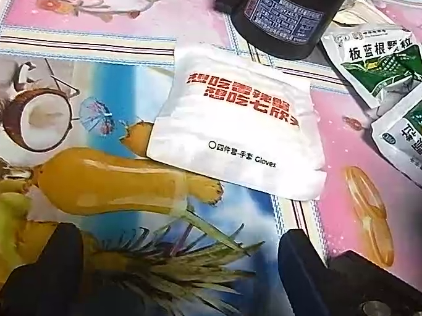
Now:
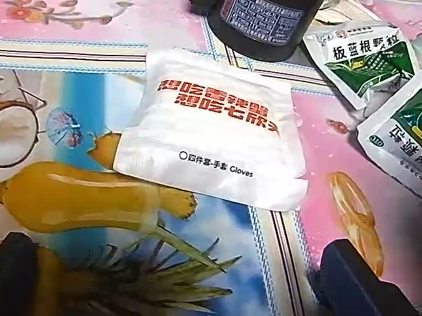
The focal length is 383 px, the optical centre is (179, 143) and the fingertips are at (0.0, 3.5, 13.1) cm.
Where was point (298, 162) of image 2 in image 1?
[317, 155]
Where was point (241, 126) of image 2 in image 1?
[265, 119]
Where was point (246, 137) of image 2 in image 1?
[270, 130]
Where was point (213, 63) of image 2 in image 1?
[238, 59]
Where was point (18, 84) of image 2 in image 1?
[51, 73]
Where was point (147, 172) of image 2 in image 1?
[178, 160]
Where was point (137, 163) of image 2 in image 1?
[169, 151]
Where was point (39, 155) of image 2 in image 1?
[73, 141]
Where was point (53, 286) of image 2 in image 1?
[89, 266]
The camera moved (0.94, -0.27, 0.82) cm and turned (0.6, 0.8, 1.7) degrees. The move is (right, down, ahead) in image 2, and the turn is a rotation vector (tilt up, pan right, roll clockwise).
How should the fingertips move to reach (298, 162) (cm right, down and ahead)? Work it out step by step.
Same point in image 1: (317, 155)
Lens distortion: too large to triangulate
Estimated depth ≈ 15.5 cm
Right of the camera ≈ 5.0 cm
Down from the camera ≈ 0.8 cm
From the fingertips = (right, down, depth) − fingertips = (5.0, 0.8, 15.5) − (0.0, 3.5, 13.1) = (5.0, -2.7, 2.4) cm
Is that point where the fingertips would close? no
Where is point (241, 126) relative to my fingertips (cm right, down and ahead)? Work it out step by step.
Same point in image 1: (265, 119)
Lens distortion: small
With the camera's turn undone = (265, 119) rotated by (-0.6, -0.8, -1.7) degrees = (259, 121)
Shift in x = 259 − 241 = 18 px
Pixels from centre = 259 − 179 = 80 px
Depth = (focal length × move right − pixels from centre × move ahead) / shift = (383 × 0.94 − 80 × 0.82) / 18 = (360.02 − 65.6) / 18 = 294.42 / 18 = 16.4 cm
Right of the camera = (x − centre x) × depth / focal length = (241 − 179) × 16.4 / 383 = 2.7 cm
Down from the camera = (y − centre y) × depth / focal length = (126 − 143) × 16.4 / 383 = -0.7 cm
From the fingertips = (right, down, depth) − fingertips = (2.7, -0.7, 16.4) − (0.0, 3.5, 13.1) = (2.7, -4.2, 3.3) cm
Is that point where the fingertips would close? no
